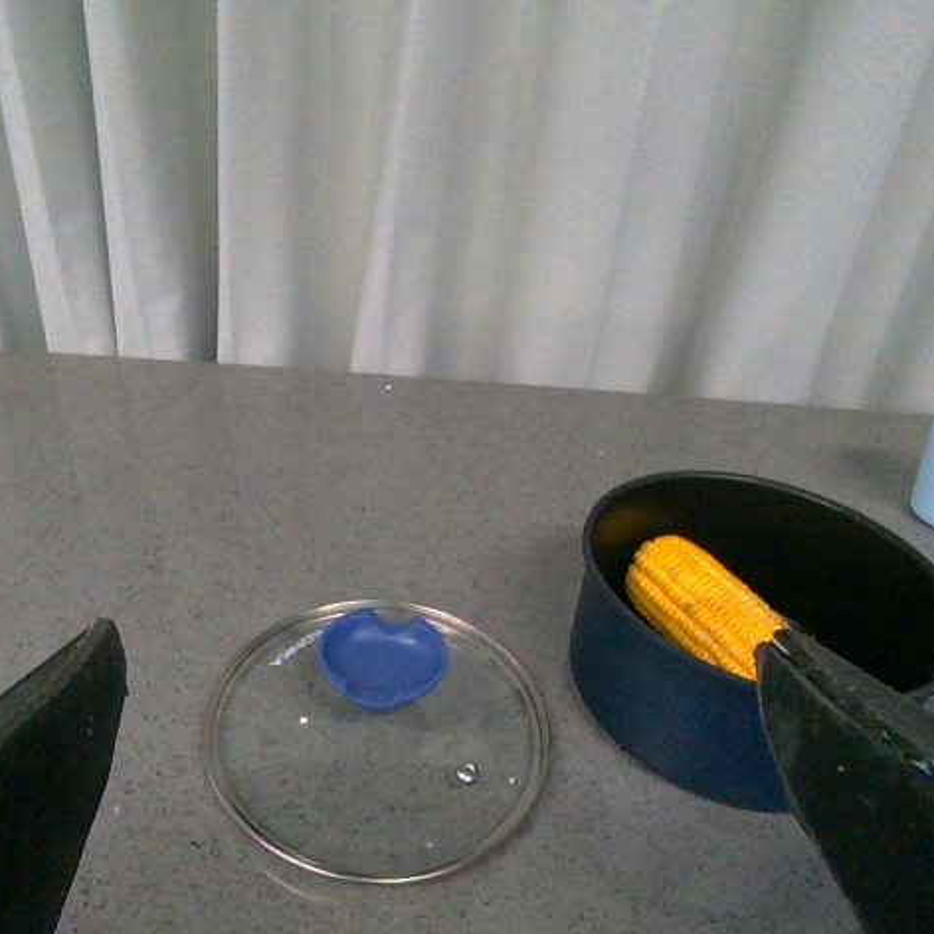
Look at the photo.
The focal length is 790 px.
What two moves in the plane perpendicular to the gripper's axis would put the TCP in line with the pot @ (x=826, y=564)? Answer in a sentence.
The gripper should go 247 mm to the right and 183 mm down.
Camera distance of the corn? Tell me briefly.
From the lens, the corn is about 392 mm away.
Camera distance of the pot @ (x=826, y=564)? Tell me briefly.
From the lens, the pot is about 430 mm away.
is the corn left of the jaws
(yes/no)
No
